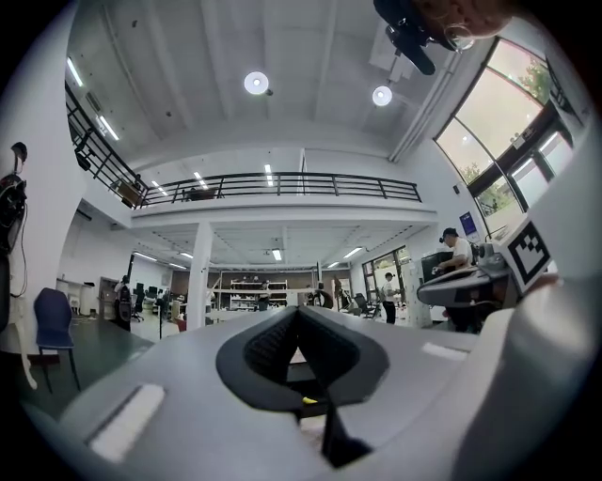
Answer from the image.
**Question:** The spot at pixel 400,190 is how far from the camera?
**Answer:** Approx. 3.42 m

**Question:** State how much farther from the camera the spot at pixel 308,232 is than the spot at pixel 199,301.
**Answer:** Approx. 1.71 m

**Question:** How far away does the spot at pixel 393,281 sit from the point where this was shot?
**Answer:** Approx. 4.96 m

